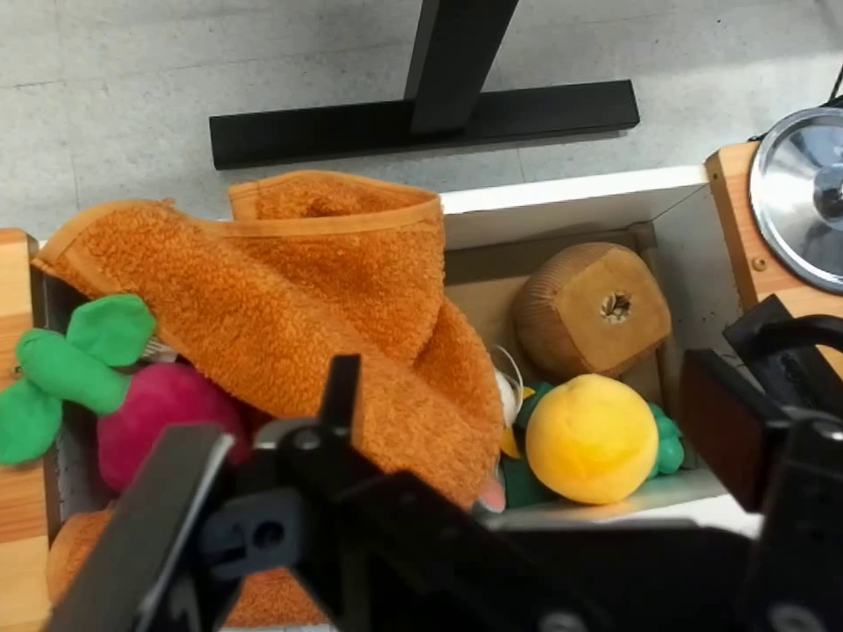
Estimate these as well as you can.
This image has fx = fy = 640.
| object width the yellow plush toy | 6.5 centimeters |
| camera depth of the sink | 32.8 centimeters |
| camera range to the yellow plush toy | 30.7 centimeters |
